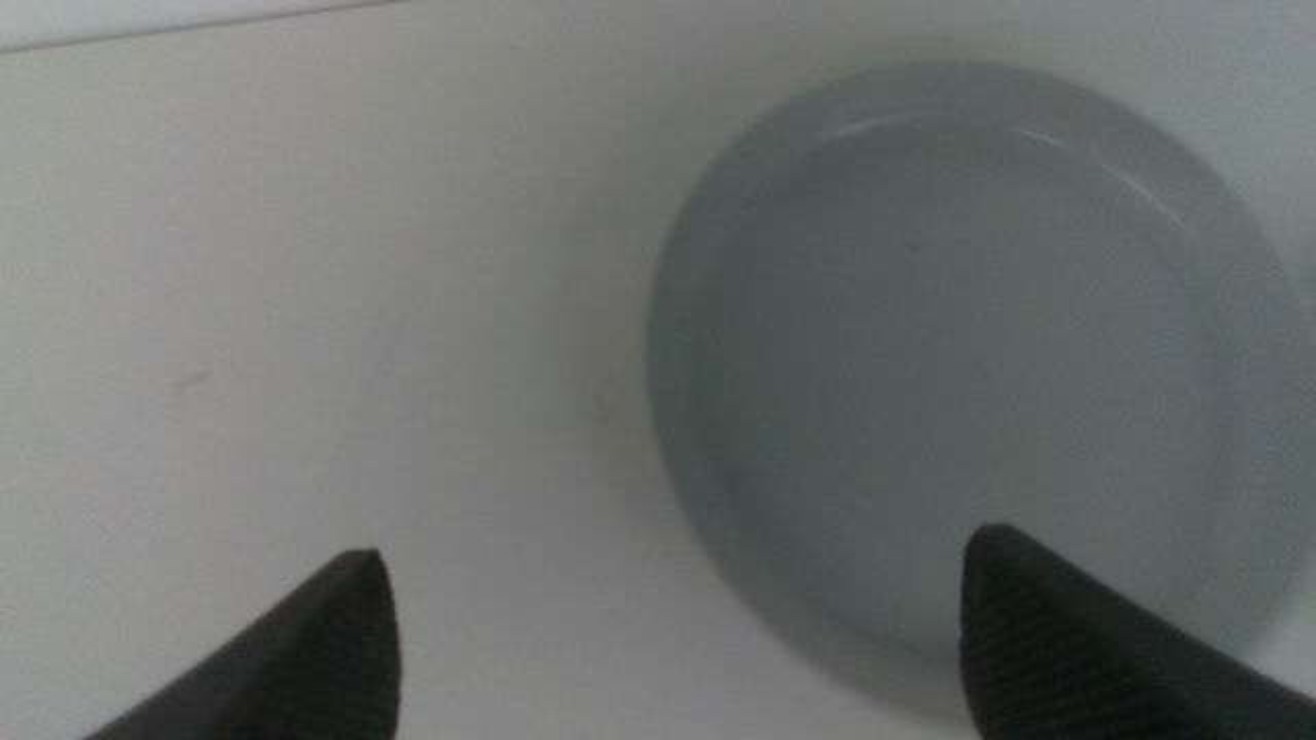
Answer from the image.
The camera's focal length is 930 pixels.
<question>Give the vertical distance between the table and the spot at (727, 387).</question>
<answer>approx. 0 mm</answer>
